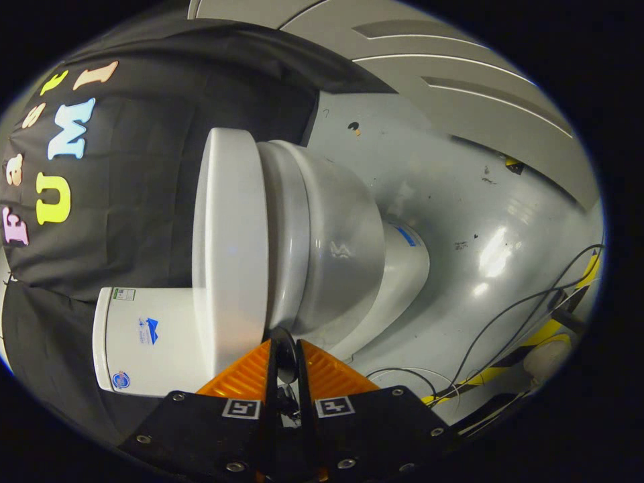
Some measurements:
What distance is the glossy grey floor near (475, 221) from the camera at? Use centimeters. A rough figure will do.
roughly 38 centimeters

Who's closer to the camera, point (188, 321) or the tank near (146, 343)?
the tank near (146, 343)

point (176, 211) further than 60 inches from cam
no

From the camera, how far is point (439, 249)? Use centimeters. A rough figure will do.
roughly 44 centimeters

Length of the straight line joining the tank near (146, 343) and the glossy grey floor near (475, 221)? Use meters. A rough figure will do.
roughly 0.76 meters

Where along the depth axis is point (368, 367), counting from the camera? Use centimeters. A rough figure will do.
roughly 48 centimeters

